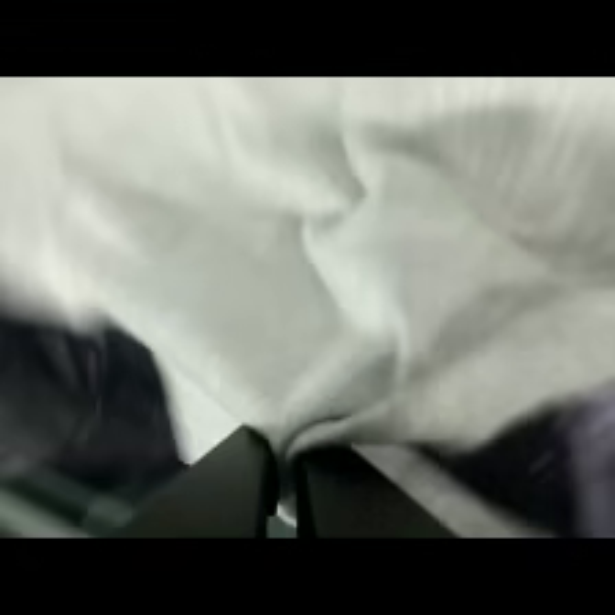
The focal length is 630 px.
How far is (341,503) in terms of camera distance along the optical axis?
0.359ft

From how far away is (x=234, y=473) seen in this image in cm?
12.2

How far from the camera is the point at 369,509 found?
0.107 m

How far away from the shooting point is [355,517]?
0.342 feet

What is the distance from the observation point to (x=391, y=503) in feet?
0.359

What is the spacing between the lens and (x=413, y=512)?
10.6cm
